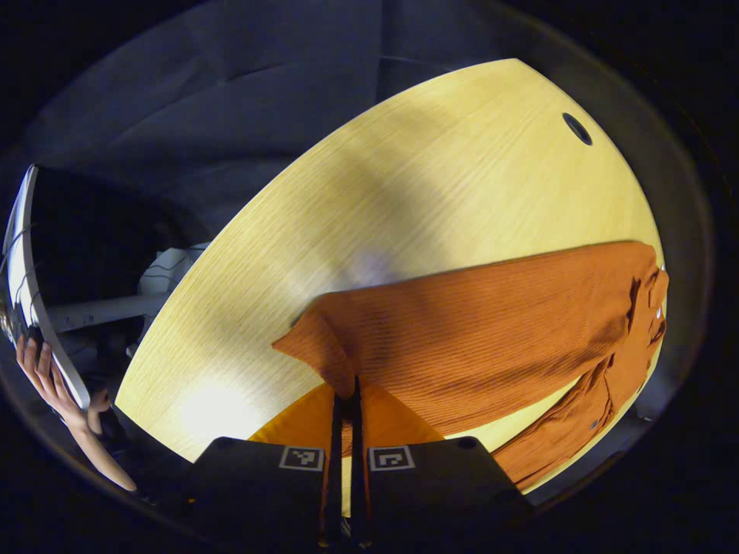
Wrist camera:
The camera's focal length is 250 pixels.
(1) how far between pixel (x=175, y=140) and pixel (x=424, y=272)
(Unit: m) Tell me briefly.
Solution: Looks like 0.555 metres.
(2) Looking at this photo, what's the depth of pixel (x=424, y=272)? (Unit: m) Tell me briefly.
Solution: Around 0.136 metres.
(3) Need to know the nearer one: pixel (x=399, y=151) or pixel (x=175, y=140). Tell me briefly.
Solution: Pretty sure it's pixel (x=399, y=151).
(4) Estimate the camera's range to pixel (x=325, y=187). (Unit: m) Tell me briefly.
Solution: It's 0.128 metres away.
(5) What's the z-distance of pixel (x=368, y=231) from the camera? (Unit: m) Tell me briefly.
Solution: Maybe 0.131 metres.
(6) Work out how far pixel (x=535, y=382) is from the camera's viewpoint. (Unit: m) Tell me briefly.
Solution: 0.150 metres from the camera.
